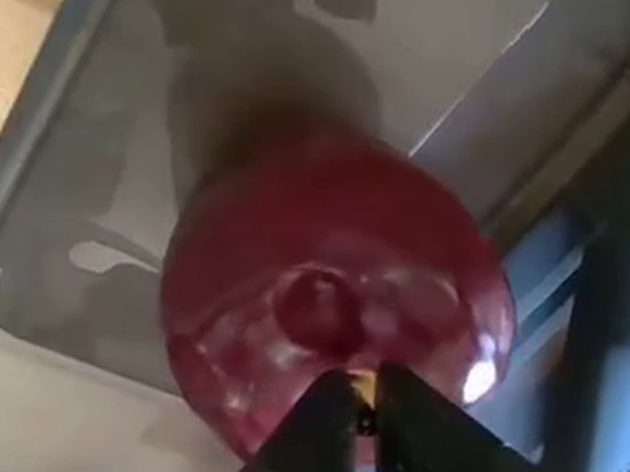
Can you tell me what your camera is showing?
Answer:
A shiny, dark red, rounded object with a dimple sits on a grey surface with raised edges, with dark gripper parts at the bottom of the view.
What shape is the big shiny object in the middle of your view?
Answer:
Roughly round
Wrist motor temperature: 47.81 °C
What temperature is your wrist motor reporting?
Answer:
My wrist motor is reporting 47.81 °C.
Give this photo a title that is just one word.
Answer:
Closeup
Give the depth of the grey tray at x=65, y=175 relative to the camera. No need to be exact. Tell me briefly.
Answer:
Approximately 7 inches.
Would the point at x=327, y=300 be more than 8.4 inches from the camera in this shot?
Answer:
No.
